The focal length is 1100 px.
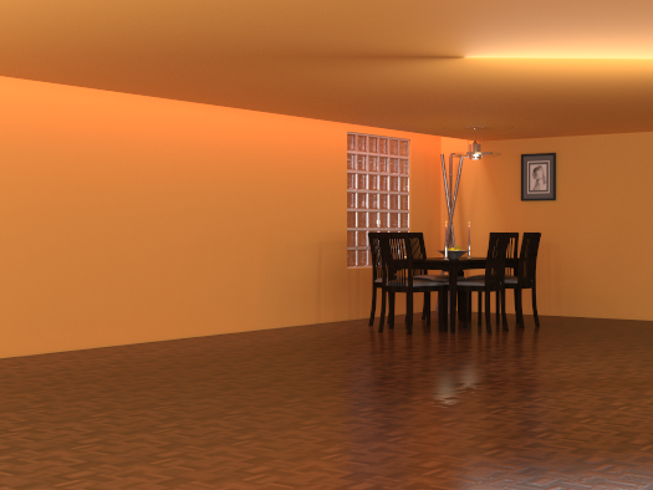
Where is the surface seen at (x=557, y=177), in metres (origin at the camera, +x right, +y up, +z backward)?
(2.21, 0.65, -10.59)

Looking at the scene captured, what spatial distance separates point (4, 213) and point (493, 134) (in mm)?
5022

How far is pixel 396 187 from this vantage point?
10691 millimetres

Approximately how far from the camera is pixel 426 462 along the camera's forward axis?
3.85 m

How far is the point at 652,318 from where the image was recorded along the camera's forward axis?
10.1 meters

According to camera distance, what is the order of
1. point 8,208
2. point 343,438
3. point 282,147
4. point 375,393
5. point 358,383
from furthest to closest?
point 282,147
point 8,208
point 358,383
point 375,393
point 343,438

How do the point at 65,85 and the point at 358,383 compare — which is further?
the point at 65,85

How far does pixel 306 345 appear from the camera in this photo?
25.7 feet

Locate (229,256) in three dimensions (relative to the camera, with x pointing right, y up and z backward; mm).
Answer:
(-767, -93, -8708)

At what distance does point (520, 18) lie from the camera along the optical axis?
15.5ft

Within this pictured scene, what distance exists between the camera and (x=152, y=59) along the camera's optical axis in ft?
19.1

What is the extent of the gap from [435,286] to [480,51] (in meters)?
3.52

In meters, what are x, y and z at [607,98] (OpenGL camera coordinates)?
(1.92, 1.00, -7.57)

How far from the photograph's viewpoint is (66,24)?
4827mm

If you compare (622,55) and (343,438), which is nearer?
(343,438)

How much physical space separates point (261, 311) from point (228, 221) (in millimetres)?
840

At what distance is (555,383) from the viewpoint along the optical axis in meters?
5.85

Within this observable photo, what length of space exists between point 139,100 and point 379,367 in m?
2.79

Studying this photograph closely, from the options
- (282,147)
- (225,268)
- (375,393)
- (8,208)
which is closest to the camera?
(375,393)

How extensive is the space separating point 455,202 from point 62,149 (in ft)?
16.3

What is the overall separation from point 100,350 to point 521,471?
14.3 ft

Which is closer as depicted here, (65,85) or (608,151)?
(65,85)

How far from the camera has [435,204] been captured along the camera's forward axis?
1127cm
